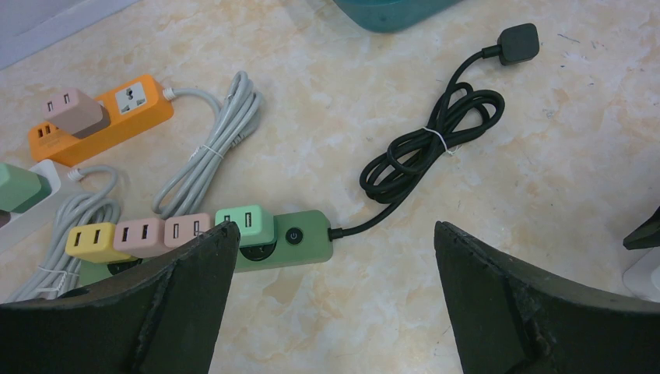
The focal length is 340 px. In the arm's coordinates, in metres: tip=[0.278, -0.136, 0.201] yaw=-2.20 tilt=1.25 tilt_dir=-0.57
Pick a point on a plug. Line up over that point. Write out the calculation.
Plug: pixel (71, 111)
Spot straight below the gripper: (366, 277)
Offset right in the picture ≈ -0.289 m
Offset up in the picture ≈ 0.157 m
Picture right, in the arm's axes = (cos(yaw), sin(yaw)) = (cos(-2.20), sin(-2.20)) = (-0.589, -0.808)
Picture up, in the arm's axes = (-sin(yaw), cos(yaw)) = (0.808, -0.589)
Move = offset right * picture right + offset up * picture up = -0.289 * (-0.589, -0.808) + 0.157 * (0.808, -0.589) = (0.297, 0.141) m
New position = tip + move = (0.278, -0.136) + (0.297, 0.141) = (0.575, 0.005) m
Length of the move = sqrt(0.297^2 + 0.141^2) = 0.329 m
Lined up before moving (within 0.02 m)? 0.329 >= 0.02, so no
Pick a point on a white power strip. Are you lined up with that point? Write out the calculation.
White power strip: pixel (26, 222)
Spot straight below the gripper: (366, 277)
Offset right in the picture ≈ -0.369 m
Offset up in the picture ≈ 0.058 m
Picture right, in the arm's axes = (cos(yaw), sin(yaw)) = (cos(-2.20), sin(-2.20)) = (-0.589, -0.808)
Picture up, in the arm's axes = (-sin(yaw), cos(yaw)) = (0.808, -0.589)
Move = offset right * picture right + offset up * picture up = -0.369 * (-0.589, -0.808) + 0.058 * (0.808, -0.589) = (0.264, 0.264) m
New position = tip + move = (0.278, -0.136) + (0.264, 0.264) = (0.542, 0.128) m
Length of the move = sqrt(0.264^2 + 0.264^2) = 0.373 m
Lined up (within 0.02 m)? 0.373 >= 0.02, so no
